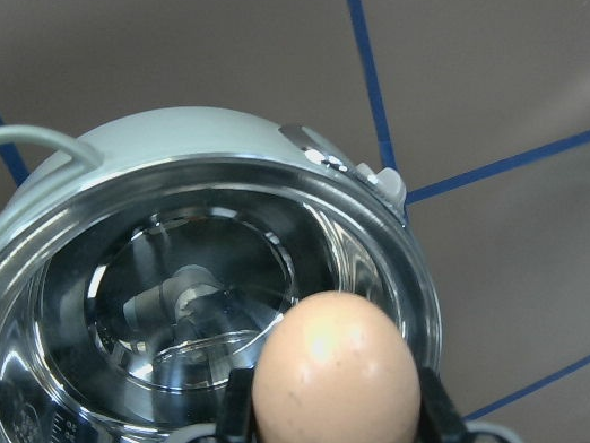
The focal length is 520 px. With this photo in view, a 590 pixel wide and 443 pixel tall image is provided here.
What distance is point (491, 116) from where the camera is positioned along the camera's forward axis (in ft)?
1.322

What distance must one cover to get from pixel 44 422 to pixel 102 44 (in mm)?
220

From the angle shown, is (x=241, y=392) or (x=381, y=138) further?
(x=381, y=138)

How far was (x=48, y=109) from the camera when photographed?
31.3cm

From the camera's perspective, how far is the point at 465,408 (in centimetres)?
49.7

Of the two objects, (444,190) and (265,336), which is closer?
(265,336)

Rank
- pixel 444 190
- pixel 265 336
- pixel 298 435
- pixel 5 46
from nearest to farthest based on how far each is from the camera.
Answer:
pixel 298 435, pixel 5 46, pixel 265 336, pixel 444 190

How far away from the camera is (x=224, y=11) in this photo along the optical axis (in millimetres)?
324

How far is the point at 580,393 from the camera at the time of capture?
53.9 cm

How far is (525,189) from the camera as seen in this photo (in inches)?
17.10

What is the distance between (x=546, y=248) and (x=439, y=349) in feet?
0.745

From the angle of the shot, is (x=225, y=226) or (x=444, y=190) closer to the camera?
(x=225, y=226)

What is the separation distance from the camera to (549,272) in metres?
0.472

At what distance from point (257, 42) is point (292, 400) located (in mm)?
260

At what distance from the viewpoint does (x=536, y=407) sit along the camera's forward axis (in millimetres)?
526

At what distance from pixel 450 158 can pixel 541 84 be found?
0.093 meters

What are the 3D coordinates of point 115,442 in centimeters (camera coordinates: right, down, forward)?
(-11.1, 13.7, 32.7)

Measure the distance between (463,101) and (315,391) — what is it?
316mm

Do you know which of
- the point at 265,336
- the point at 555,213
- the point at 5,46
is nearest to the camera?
the point at 5,46

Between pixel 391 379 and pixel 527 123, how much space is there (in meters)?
0.341

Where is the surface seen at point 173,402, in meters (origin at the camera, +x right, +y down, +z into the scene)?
(-0.081, 0.121, 0.350)

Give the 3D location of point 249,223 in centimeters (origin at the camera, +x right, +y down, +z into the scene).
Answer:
(-2.8, 0.1, 32.4)

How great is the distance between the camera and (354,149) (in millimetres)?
379
